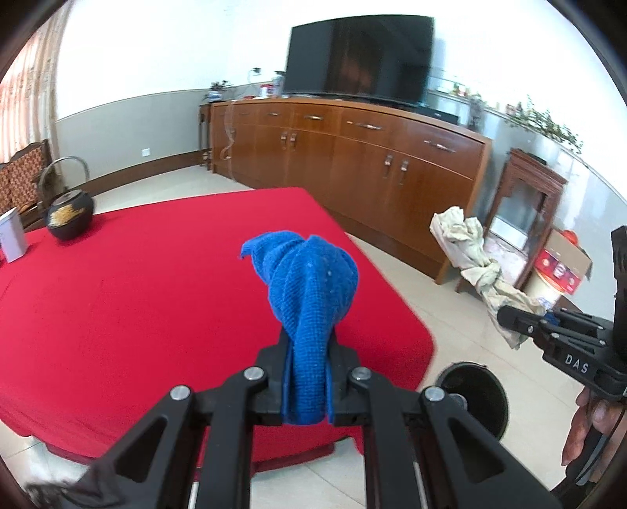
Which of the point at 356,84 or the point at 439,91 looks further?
the point at 356,84

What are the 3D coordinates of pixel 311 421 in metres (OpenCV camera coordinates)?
(0.002, 0.055, 0.073)

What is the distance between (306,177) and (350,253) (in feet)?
3.960

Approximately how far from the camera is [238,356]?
22.1cm

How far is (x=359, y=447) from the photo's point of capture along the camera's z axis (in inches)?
16.11

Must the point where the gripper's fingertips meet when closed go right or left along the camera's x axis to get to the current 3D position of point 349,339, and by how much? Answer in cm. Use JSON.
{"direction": "right", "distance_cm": 4.6}

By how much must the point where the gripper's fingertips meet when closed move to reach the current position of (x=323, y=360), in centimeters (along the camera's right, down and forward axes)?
(0.6, -0.1, -4.7)

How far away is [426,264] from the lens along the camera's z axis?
3.724 ft

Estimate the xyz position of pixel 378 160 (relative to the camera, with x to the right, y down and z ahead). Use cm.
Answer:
(36.3, -53.7, 108.7)

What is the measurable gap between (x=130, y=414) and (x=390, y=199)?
4.111 ft

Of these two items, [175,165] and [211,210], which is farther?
[175,165]

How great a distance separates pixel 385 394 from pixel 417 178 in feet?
3.763

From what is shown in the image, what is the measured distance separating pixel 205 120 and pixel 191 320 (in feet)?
8.823

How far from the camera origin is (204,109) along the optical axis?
80.21 inches

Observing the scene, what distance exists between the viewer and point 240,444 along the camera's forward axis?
4.5cm

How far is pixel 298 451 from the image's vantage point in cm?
38.7

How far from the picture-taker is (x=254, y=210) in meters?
0.495

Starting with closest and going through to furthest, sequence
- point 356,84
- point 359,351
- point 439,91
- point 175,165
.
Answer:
point 359,351 < point 439,91 < point 356,84 < point 175,165

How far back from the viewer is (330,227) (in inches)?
18.13

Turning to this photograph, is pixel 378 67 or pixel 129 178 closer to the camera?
pixel 378 67

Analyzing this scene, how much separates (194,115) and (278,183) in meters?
1.646

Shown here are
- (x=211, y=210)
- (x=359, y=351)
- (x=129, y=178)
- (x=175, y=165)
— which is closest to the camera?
(x=359, y=351)

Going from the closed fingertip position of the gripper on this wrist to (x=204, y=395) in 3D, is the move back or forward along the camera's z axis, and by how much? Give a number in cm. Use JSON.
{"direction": "back", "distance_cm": 6.3}

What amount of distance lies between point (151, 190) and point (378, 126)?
78.76 inches

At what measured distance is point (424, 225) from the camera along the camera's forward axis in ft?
3.473

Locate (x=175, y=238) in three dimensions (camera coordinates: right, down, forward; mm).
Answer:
(-237, -51, 384)

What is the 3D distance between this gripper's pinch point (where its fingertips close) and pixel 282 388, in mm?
61
